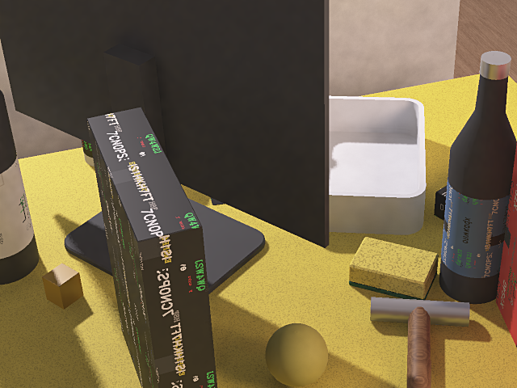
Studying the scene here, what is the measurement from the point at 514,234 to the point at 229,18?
1.243ft

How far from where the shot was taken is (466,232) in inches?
43.24

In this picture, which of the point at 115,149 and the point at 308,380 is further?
the point at 308,380

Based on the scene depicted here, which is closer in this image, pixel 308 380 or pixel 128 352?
pixel 308 380

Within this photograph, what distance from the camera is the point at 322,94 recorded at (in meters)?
0.96

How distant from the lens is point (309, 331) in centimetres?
103.8

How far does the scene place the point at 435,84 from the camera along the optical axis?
61.75 inches

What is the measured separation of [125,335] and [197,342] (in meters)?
0.23

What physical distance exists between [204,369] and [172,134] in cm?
32.2

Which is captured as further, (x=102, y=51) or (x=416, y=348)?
(x=102, y=51)

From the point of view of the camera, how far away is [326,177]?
1.01 m

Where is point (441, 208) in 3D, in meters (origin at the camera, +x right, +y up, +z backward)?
(0.235, -0.019, -1.277)

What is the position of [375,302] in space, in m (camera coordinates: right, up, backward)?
(0.132, -0.123, -1.124)

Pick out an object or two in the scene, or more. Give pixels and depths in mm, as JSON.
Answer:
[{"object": "bin", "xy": [376, 164], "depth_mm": 1389}, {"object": "monitor", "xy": [198, 100], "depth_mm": 1079}]

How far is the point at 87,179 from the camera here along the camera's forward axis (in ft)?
4.57

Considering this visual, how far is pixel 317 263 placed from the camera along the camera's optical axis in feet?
4.02

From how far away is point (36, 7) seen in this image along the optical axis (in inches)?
46.61

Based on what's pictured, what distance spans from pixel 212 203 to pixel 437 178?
31.1cm
